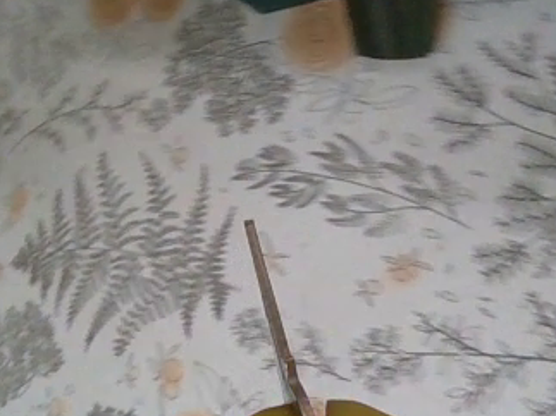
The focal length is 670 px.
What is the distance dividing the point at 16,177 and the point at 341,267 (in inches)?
8.93

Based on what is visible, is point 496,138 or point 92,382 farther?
point 92,382

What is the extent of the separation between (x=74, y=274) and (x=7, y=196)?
0.082 metres

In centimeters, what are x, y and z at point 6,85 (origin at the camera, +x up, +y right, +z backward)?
(7.7, -16.9, -42.1)

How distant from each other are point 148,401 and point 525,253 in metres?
0.181

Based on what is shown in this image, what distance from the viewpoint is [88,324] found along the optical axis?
13.46 inches

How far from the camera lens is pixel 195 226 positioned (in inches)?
12.26

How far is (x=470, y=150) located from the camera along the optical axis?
241 mm

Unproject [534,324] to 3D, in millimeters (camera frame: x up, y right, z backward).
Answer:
(-38, 85, -219)

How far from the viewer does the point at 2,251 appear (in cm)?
39.3

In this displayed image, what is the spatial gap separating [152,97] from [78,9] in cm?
9.3

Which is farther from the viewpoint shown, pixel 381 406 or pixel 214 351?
pixel 214 351

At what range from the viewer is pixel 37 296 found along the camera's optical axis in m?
0.368

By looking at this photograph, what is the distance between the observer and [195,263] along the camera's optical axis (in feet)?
1.009

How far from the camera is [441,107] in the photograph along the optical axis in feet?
0.823

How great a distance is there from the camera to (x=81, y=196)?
1.186 feet

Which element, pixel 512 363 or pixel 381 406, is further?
pixel 381 406
